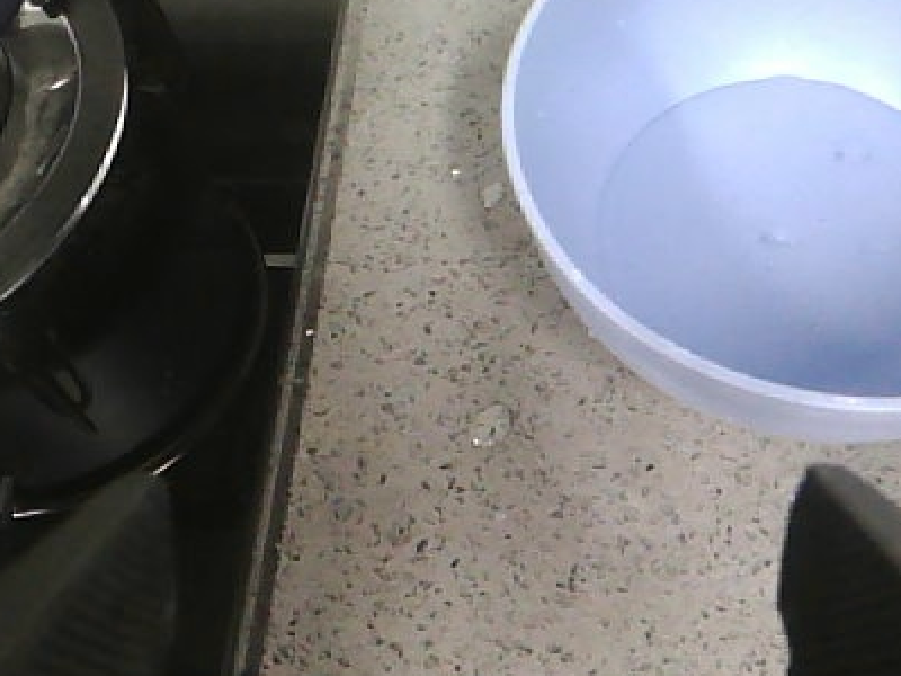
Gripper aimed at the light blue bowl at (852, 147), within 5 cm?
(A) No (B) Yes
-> (A) No
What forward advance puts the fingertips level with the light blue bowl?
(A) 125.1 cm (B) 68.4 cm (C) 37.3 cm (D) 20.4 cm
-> (D) 20.4 cm
